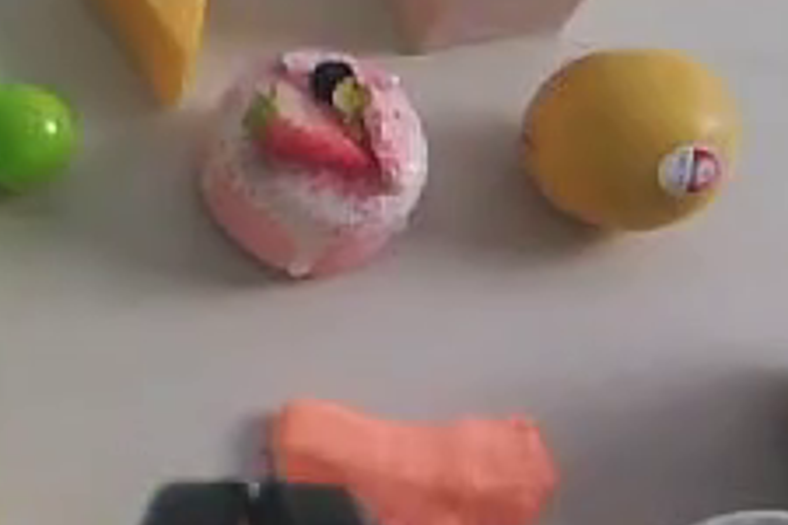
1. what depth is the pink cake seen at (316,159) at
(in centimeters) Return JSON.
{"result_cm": 50.3}
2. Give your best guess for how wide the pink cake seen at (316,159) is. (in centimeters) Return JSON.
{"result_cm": 6.5}
